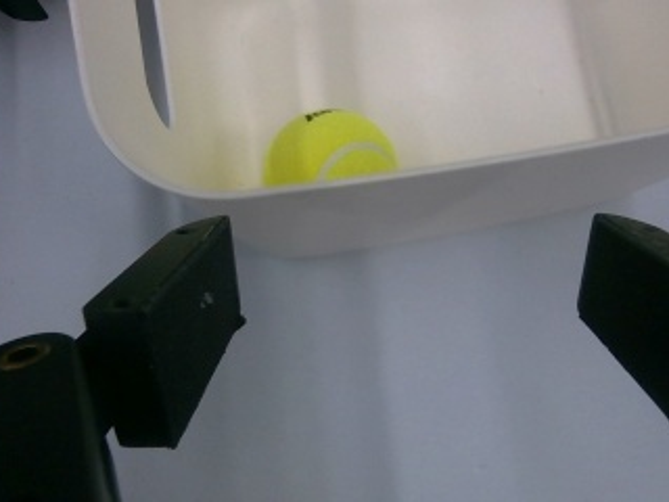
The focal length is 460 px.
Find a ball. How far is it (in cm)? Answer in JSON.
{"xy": [329, 147], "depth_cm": 19.6}
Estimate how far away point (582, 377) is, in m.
0.258
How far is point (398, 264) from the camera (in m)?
0.261
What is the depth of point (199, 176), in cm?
19.2
